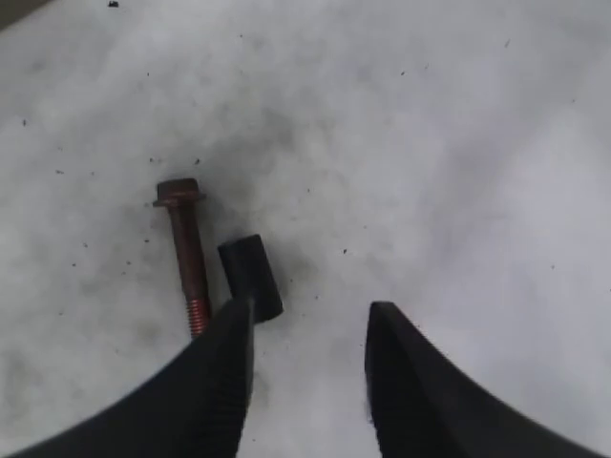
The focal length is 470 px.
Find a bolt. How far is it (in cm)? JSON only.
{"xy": [177, 195], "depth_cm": 17.9}
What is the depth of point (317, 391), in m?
0.200
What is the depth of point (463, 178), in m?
0.232
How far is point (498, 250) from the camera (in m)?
0.233
